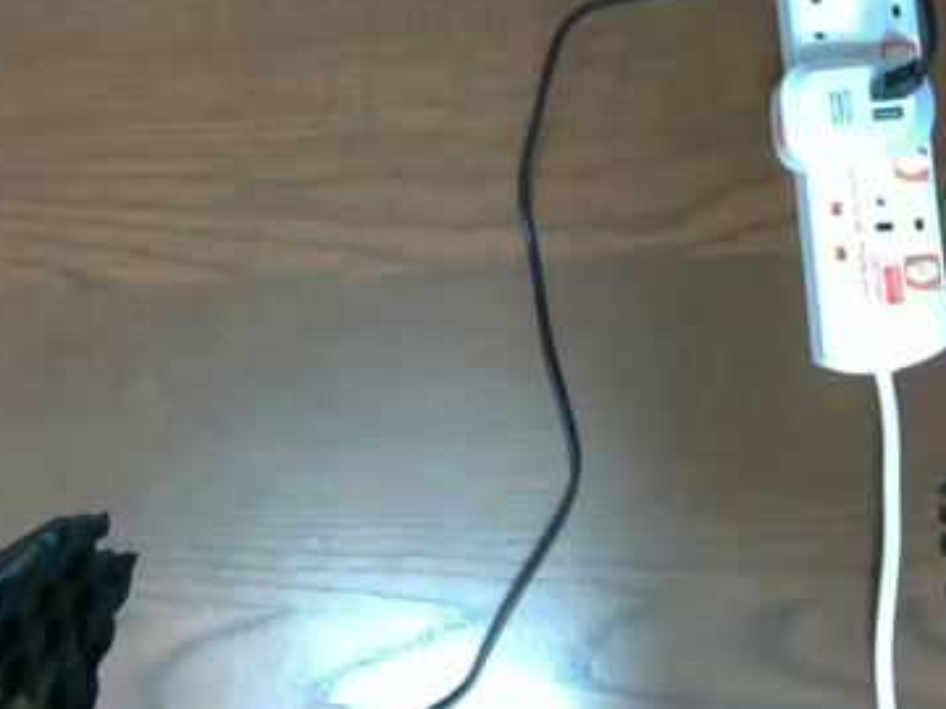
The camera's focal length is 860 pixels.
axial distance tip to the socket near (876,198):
33 cm
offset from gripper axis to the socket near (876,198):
right by 19 cm / down by 8 cm
